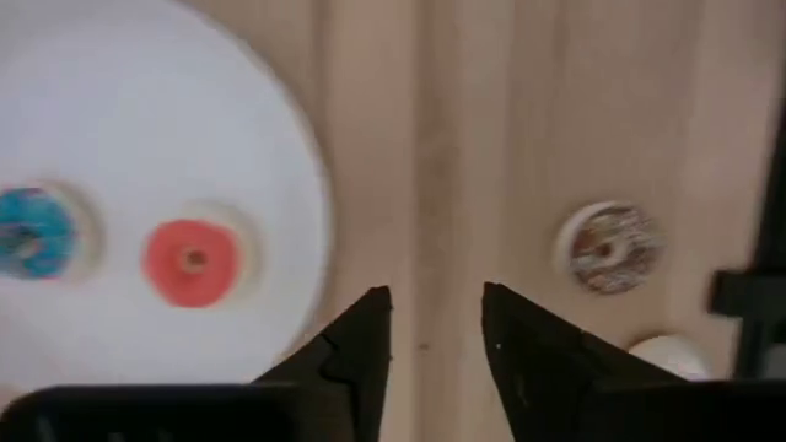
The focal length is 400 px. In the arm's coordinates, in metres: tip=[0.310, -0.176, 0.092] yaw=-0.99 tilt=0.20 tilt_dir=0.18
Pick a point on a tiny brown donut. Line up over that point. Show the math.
Tiny brown donut: at (609, 246)
Where the gripper would land: (401, 228)
Gap right in the image ≈ 0.104 m
Gap up in the image ≈ -0.007 m
Image right, in the arm's axes = (cos(yaw), sin(yaw)) = (cos(-0.99), sin(-0.99)) = (0.549, -0.836)
Image up, in the arm's axes = (-sin(yaw), cos(yaw)) = (0.836, 0.549)
Move = gap right × image right + gap up × image up = 0.104 × (0.549, -0.836) + (-0.007) × (0.836, 0.549) = (0.051, -0.091) m
New position = tip + move = (0.310, -0.176) + (0.051, -0.091) = (0.361, -0.267) m
Length of the move = √(0.051² + (-0.091)²) = 0.104 m
Lined up before moving (within 0.02 m)? 0.104 ≥ 0.02, so no
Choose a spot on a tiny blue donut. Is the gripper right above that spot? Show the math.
Tiny blue donut: at (25, 233)
Where the gripper would land: (401, 228)
Gap right in the image ≈ -0.178 m
Gap up in the image ≈ 0.003 m
Image right, in the arm's axes = (cos(yaw), sin(yaw)) = (cos(-0.99), sin(-0.99)) = (0.549, -0.836)
Image up, in the arm's axes = (-sin(yaw), cos(yaw)) = (0.836, 0.549)
Move = gap right × image right + gap up × image up = -0.178 × (0.549, -0.836) + 0.003 × (0.836, 0.549) = (-0.095, 0.150) m
New position = tip + move = (0.310, -0.176) + (-0.095, 0.150) = (0.215, -0.026) m
Length of the move = √((-0.095)² + 0.150²) = 0.178 m
Lined up (within 0.02 m)? 0.178 ≥ 0.02, so no
